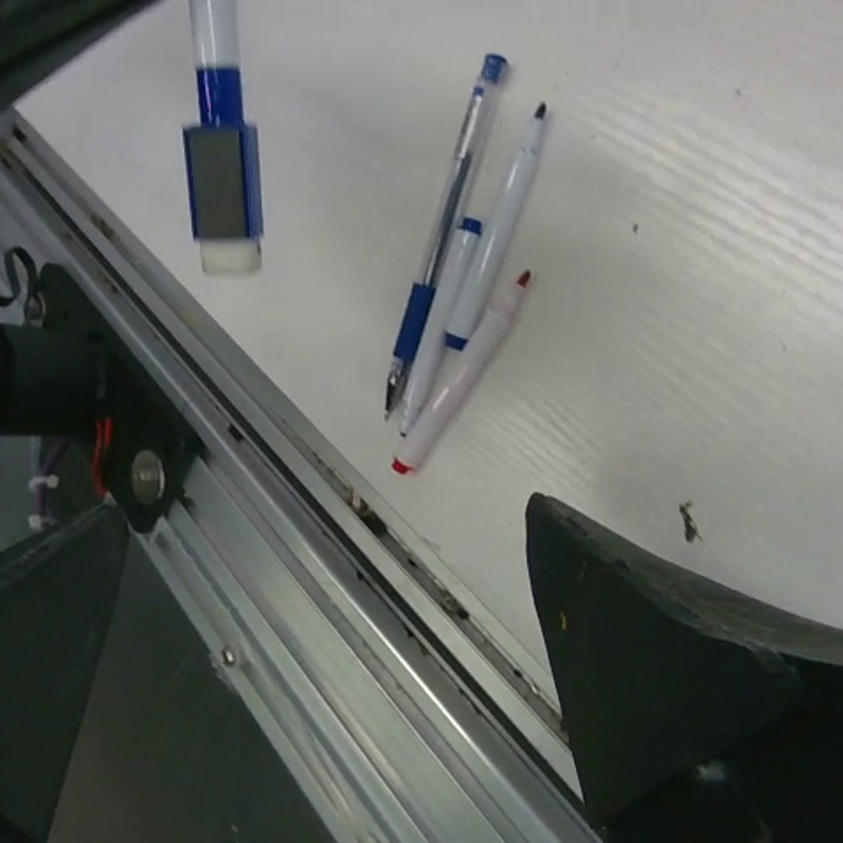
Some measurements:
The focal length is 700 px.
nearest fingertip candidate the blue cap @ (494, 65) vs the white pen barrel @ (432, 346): the white pen barrel
